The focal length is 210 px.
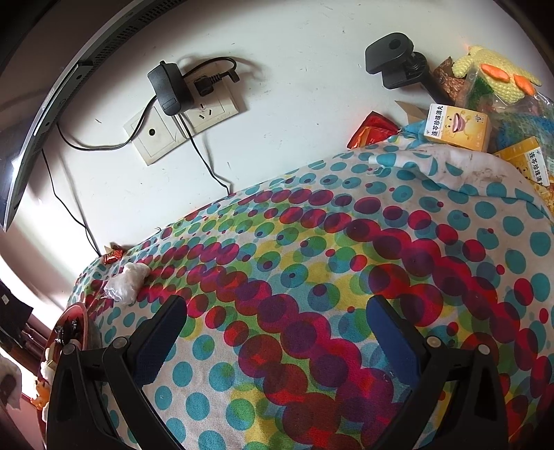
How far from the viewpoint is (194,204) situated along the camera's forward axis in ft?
1.141

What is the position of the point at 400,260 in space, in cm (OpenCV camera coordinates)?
(9.4, 1.9, 14.2)

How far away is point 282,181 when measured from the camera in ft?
1.001

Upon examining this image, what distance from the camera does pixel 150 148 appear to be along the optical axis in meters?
0.268

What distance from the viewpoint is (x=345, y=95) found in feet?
0.823

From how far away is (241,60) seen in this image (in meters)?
0.212

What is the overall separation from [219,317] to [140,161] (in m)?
0.281

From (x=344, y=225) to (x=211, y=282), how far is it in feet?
0.475

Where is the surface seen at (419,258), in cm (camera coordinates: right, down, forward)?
(10.9, 1.7, 13.5)

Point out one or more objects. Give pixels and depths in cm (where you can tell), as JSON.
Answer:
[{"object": "yellow medicine box", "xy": [457, 127]}, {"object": "wall socket", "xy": [187, 118], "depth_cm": 24.9}, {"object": "black clip mount", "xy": [395, 59]}, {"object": "knitted yellow toy", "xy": [495, 74]}]

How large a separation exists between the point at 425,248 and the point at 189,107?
1.005 ft

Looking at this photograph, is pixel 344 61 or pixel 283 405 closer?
pixel 283 405

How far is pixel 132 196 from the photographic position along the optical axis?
1.052 ft

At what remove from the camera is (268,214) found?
25.8 centimetres

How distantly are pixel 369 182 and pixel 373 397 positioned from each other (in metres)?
0.214

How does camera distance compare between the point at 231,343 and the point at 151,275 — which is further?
the point at 151,275

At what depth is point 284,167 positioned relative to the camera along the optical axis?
1.055 feet
